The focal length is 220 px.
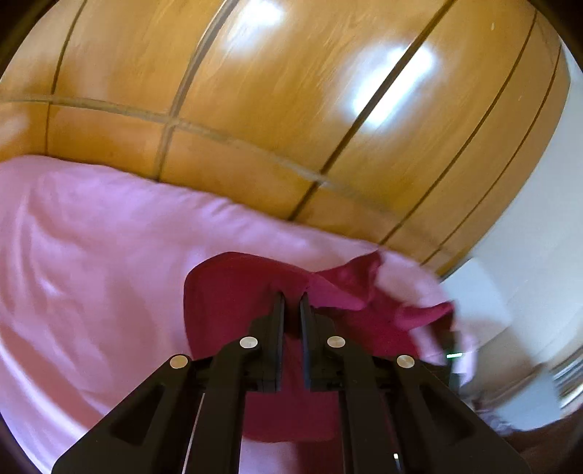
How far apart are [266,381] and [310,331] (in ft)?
0.10

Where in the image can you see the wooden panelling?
[292,109]

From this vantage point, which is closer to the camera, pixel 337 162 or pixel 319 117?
pixel 319 117

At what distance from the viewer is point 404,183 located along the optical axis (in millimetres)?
642

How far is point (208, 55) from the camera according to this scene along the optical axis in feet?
1.00

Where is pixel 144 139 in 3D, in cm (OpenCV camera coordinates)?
(-33.1, -22.8, 39.2)

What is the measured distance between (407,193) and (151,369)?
79.7cm

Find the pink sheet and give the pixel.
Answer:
(91, 263)

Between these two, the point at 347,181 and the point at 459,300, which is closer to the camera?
the point at 347,181

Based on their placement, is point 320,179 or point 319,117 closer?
point 319,117

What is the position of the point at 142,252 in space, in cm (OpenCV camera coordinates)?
(-23.2, 2.0, 29.4)

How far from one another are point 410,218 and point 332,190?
37.4 cm

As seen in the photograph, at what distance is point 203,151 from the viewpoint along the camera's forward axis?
0.46 m

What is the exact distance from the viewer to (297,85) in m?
0.39

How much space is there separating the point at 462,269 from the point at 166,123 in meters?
1.53

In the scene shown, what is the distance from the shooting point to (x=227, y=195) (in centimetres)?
56.5

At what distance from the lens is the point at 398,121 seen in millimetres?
481

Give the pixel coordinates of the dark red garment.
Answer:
(233, 292)

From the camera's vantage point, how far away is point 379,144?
52.9 cm

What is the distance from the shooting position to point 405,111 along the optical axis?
1.510ft
